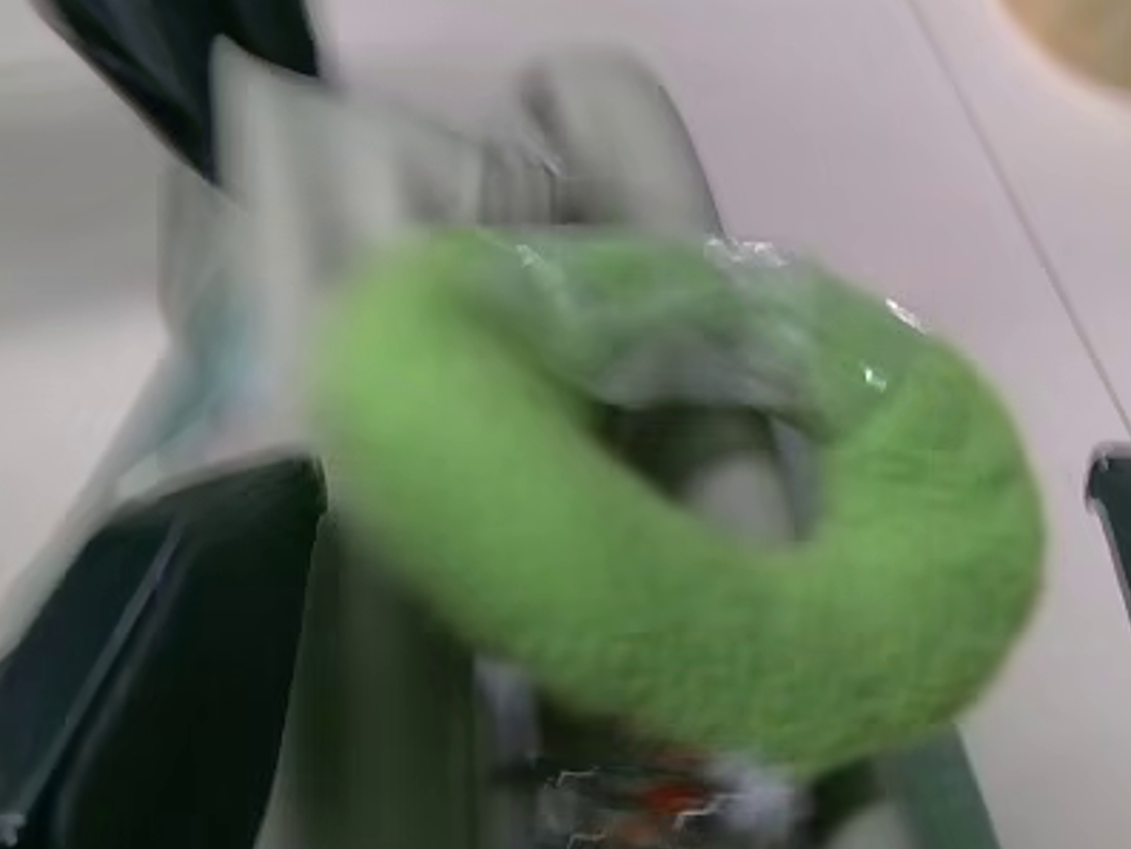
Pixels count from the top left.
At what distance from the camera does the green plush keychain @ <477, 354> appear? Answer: About 3.7 in.
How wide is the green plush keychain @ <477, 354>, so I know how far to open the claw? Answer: About 2.6 in.
